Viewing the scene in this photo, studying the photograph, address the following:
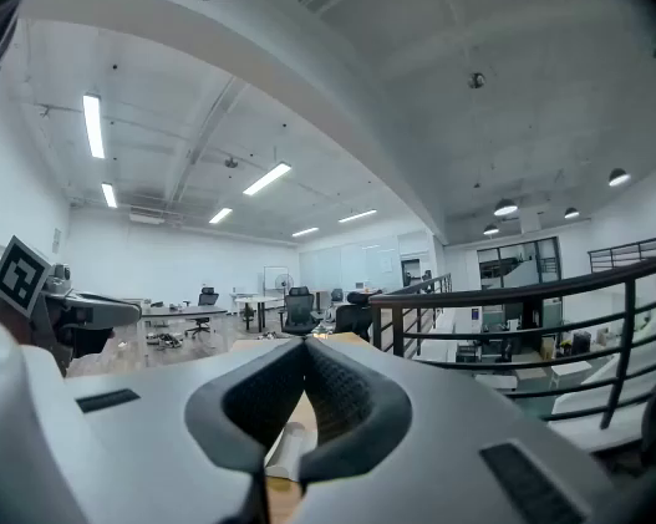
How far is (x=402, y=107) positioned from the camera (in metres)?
2.217

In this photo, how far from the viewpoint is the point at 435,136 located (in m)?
2.787

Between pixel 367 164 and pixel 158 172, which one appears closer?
pixel 367 164

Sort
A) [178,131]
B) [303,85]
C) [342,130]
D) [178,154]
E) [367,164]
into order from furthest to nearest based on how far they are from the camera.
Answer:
[178,154]
[178,131]
[367,164]
[342,130]
[303,85]

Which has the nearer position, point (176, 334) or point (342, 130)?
point (342, 130)

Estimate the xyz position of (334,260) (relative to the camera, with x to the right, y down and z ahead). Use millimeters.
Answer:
(196, -35, 5878)

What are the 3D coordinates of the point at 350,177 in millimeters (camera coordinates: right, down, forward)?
(571, -2045, 4270)

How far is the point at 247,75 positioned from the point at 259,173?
3365 mm

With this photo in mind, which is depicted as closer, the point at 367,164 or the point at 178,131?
the point at 367,164

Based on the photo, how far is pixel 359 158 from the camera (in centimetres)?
147.7

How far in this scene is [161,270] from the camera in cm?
396.0

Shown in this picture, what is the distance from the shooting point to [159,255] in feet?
13.005

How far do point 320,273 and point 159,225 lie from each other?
198.97 inches

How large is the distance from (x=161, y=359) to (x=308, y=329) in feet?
7.599

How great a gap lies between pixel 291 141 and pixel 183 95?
1.854 m

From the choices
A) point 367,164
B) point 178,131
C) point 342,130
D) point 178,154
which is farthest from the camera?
point 178,154

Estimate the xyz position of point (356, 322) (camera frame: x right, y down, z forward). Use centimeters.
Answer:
(27.4, 57.9, 175.1)

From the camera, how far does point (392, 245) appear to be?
5.360 m

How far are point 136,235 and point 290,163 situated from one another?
4.629 meters

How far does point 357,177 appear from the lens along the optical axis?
4278mm

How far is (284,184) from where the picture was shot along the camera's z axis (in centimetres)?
428.6

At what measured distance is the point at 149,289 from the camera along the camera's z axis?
3.703 meters

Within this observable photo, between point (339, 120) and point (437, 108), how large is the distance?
2.471 m
